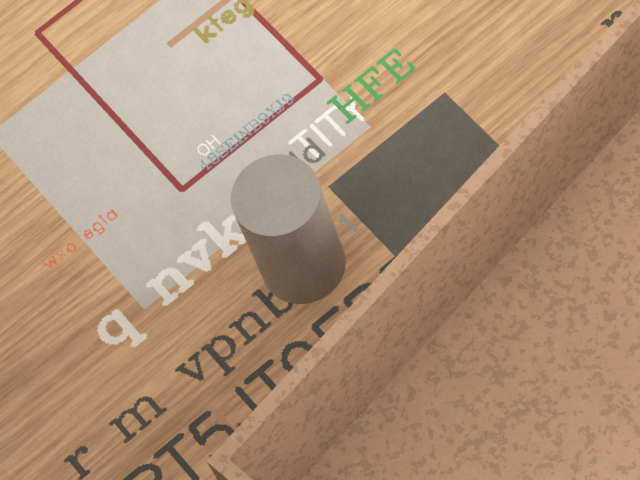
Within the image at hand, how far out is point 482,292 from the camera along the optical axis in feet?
3.21

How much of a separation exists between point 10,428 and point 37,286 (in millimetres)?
66

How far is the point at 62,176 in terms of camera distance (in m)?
1.04

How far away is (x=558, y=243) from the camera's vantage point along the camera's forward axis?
3.223 feet

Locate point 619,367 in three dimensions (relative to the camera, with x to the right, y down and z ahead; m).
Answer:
(0.121, 0.052, 0.954)

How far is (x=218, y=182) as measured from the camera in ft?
3.37

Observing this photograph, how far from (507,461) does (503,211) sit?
0.10 metres

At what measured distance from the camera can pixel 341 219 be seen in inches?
39.74

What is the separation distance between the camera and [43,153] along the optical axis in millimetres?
1048

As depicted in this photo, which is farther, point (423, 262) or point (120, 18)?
point (120, 18)

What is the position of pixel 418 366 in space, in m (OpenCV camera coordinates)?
(0.041, 0.052, 0.969)

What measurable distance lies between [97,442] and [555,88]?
241 mm

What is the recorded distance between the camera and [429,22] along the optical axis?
41.12 inches

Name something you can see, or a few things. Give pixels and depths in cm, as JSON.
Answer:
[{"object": "cylinder", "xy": [288, 228], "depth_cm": 93.6}]

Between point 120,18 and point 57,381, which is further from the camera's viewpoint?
point 120,18

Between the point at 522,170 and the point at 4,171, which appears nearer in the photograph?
the point at 522,170

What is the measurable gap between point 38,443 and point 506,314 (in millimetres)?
203

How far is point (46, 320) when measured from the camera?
3.320 ft
